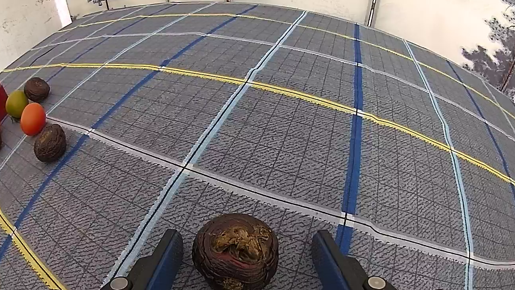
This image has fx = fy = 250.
> Would a 50 millimetres slot accommodate the dark wrinkled fruit seen at x=236, y=249 widthwise?
A) Yes B) No
A
